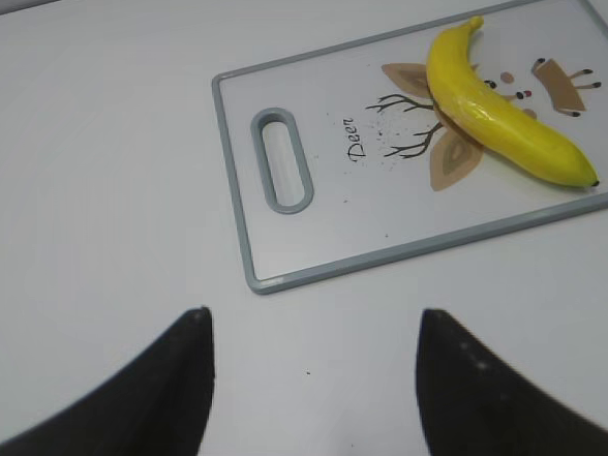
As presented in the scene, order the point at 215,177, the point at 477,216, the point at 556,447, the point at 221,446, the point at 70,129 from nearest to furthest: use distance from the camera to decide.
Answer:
the point at 556,447
the point at 221,446
the point at 477,216
the point at 215,177
the point at 70,129

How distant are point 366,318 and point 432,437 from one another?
0.264 m

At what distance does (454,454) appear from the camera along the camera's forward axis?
0.095 metres

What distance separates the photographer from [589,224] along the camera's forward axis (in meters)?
0.384

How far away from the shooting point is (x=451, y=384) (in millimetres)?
95

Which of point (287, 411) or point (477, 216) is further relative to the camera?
point (477, 216)

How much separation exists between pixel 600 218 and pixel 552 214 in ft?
0.121

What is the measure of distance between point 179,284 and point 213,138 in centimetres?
14.0

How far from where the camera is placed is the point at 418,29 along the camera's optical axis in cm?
48.3

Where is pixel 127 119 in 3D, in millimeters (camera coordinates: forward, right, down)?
(478, -166, -103)

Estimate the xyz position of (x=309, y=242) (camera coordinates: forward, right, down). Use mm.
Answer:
(397, 4, 11)

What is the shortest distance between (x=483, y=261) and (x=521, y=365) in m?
0.077

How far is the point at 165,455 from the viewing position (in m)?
0.089

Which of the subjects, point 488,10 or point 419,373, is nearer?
point 419,373

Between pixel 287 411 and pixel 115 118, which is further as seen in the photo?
pixel 115 118

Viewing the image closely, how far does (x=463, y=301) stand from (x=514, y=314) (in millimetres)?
34

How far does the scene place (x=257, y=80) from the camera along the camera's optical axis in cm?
47.9

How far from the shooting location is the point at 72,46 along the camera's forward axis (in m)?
0.532

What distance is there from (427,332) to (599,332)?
30.1 cm

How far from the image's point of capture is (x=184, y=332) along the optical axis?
103 mm

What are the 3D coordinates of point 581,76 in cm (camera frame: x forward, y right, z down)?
(43.9, 24.1, -13.2)

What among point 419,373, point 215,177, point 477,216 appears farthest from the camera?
point 215,177

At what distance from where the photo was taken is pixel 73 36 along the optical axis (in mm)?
538
